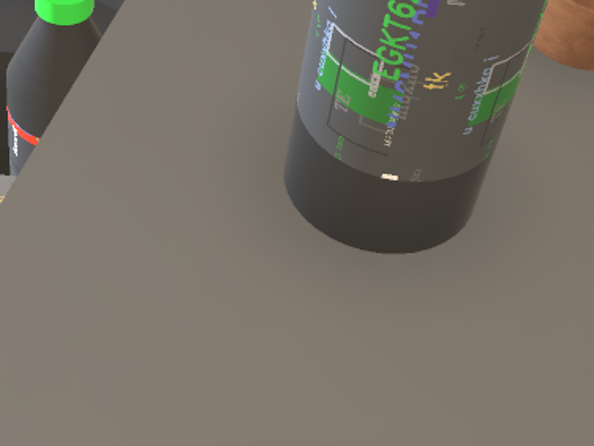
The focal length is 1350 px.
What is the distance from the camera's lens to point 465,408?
1.543ft

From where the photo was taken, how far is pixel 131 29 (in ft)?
1.892

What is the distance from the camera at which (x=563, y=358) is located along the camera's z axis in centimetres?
49.1

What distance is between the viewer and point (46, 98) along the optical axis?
69.2 centimetres
